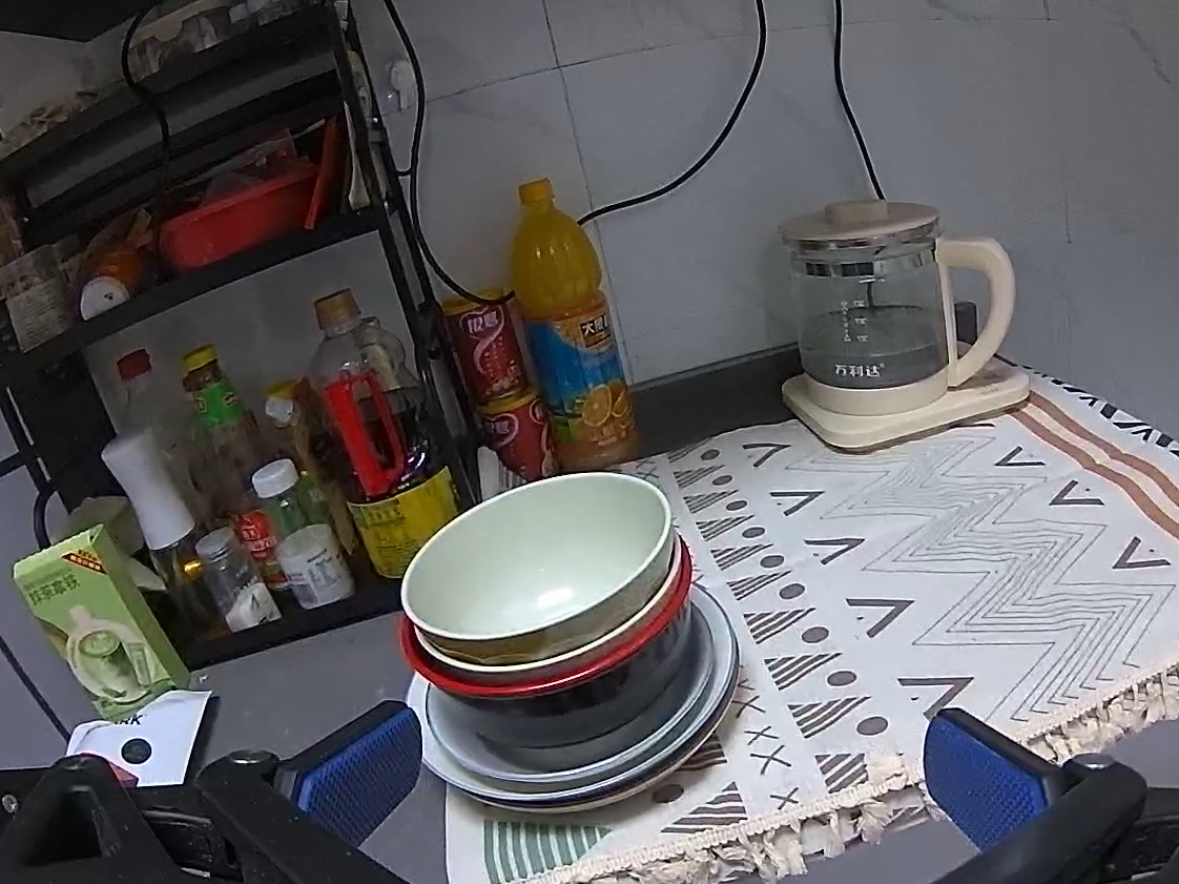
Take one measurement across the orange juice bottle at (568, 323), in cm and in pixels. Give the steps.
True size ≈ 7.7 cm
Opposite edges: (527, 334), (608, 313)
Apparent size = √((608 - 527)² + (334 - 313)²) = 84 px
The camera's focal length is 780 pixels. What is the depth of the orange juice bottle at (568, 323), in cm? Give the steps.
Distance from the camera = focal length × true size / apparent size = 780 × 7.7 / 84 = 71.5 cm
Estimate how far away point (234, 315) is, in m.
0.67
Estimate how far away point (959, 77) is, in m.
0.73
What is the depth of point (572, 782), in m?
0.39
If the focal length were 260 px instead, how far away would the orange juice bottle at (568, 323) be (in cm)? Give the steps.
Distance from the camera = focal length × true size / apparent size = 260 × 7.7 / 84 = 23.8 cm
